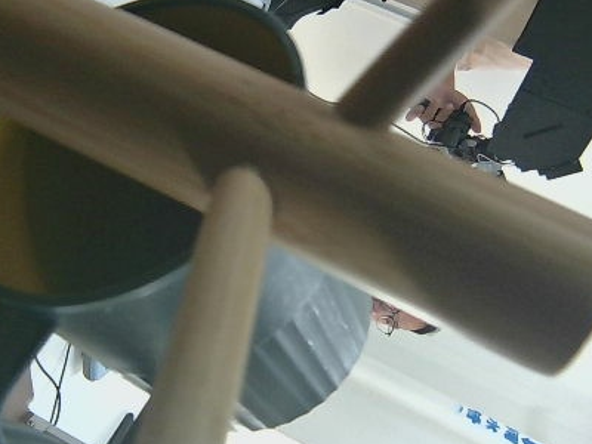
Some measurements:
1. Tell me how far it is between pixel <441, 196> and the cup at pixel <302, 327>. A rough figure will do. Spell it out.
two inches
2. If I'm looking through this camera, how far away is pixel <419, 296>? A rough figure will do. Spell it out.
four inches
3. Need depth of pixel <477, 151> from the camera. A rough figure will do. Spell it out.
forty-five inches
